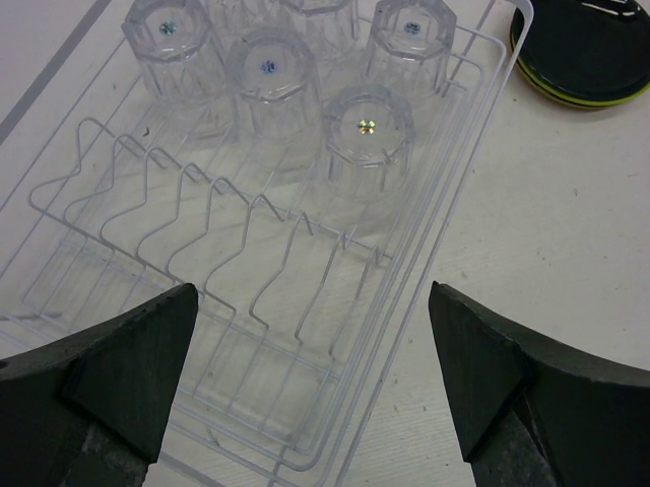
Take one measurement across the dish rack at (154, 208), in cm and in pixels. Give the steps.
Actual span ≈ 38.9 cm
Edge pixels: (60, 124), (426, 273)
Apparent span = √((426 − 60)² + (273 − 124)²) = 395 px
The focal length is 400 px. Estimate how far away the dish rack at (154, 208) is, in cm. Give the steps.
Distance from the camera = focal length × actual span / apparent span = 400 × 38.9 / 395 = 39.4 cm
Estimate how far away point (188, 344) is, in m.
0.137
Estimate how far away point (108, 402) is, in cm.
8.8
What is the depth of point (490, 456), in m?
0.097
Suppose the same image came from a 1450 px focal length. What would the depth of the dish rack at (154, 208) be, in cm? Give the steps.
Distance from the camera = focal length × actual span / apparent span = 1450 × 38.9 / 395 = 142.8 cm
